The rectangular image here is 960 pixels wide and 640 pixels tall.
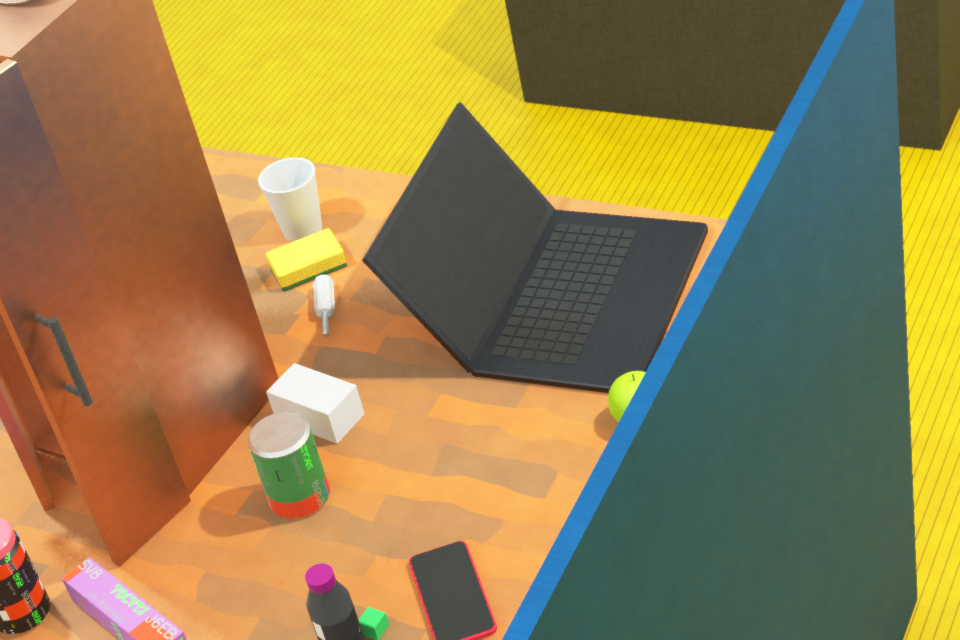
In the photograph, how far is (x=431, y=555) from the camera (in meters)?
2.126

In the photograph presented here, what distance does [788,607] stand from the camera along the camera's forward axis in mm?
2178

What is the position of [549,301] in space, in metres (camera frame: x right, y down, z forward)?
(0.089, -0.024, 2.415)

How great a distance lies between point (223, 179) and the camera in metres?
2.774

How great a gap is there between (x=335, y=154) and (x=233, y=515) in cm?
187.7

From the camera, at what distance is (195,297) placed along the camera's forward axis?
2.211 meters

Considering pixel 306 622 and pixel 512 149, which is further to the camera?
pixel 512 149

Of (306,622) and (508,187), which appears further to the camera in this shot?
(508,187)

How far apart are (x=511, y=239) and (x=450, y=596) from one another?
57.7 cm

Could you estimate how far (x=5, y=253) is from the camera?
1.928 m

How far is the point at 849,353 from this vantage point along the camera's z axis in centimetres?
225.1

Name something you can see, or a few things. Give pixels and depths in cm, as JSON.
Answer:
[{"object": "sponge", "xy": [306, 259], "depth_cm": 254.6}, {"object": "laptop", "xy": [528, 269], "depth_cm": 247.3}]

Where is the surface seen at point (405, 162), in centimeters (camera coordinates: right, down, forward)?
(-15.6, -32.9, 395.8)

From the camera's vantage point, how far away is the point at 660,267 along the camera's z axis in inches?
95.63

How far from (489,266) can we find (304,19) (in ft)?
7.165

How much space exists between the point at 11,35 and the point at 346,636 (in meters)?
0.708

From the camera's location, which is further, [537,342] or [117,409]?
[537,342]

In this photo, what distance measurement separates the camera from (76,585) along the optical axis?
7.044ft
